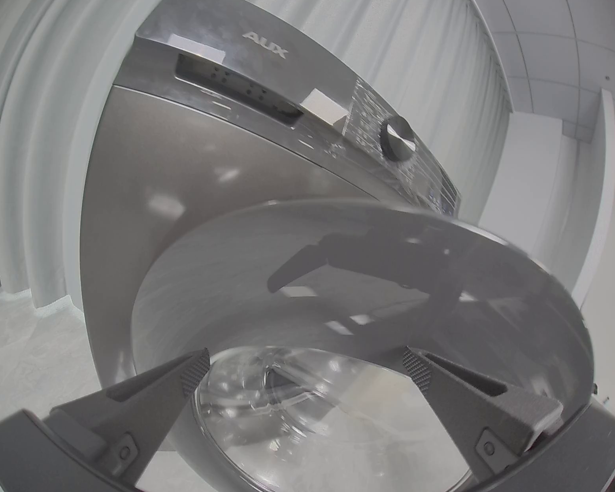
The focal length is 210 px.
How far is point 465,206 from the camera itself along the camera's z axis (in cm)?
156.2

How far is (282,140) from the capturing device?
180 mm

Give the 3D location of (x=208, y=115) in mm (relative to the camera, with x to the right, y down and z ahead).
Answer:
(-82, -110, 143)

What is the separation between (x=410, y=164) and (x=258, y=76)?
229 mm

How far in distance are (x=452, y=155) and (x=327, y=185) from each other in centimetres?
150.9

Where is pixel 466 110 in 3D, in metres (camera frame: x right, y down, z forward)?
(1.181, -1.004, 1.112)

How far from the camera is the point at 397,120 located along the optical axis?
0.735 ft

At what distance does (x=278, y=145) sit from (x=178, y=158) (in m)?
0.090

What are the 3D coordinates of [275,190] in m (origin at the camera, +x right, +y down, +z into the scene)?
(-0.031, -0.055, 0.199)

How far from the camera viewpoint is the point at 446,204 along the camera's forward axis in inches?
13.89

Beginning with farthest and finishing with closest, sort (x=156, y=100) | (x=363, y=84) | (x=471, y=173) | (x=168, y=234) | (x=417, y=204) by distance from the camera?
(x=471, y=173)
(x=417, y=204)
(x=363, y=84)
(x=168, y=234)
(x=156, y=100)

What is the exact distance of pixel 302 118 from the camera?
0.177 meters

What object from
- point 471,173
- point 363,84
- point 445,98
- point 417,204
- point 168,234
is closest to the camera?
point 168,234

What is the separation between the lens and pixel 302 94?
0.163m

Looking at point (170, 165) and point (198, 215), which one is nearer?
point (170, 165)

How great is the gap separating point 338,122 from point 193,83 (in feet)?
0.459

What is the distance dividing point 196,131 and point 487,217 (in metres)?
2.738

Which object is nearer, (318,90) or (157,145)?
(157,145)

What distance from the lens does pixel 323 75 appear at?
0.168 meters

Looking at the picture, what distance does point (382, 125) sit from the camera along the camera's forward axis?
22.0 centimetres

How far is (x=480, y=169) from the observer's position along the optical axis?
151.4cm

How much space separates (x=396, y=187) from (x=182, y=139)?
0.847 feet

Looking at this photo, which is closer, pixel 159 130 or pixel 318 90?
pixel 159 130
